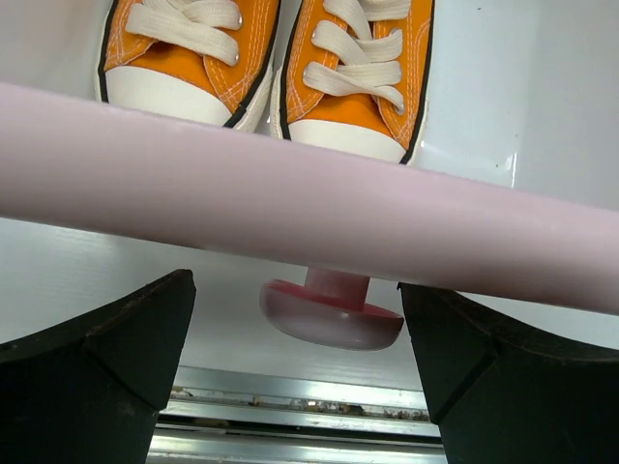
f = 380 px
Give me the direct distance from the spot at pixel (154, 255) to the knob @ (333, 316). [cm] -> Best guess: 18.1 cm.
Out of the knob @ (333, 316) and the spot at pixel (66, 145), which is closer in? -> The spot at pixel (66, 145) is nearer.
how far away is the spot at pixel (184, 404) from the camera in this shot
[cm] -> Depth: 25.2 cm.
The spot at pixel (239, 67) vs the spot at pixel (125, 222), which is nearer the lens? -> The spot at pixel (125, 222) is the nearer one.
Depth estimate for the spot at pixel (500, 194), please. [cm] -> Approximately 8.1 cm.
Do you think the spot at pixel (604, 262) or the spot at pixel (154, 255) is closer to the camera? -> Closer: the spot at pixel (604, 262)
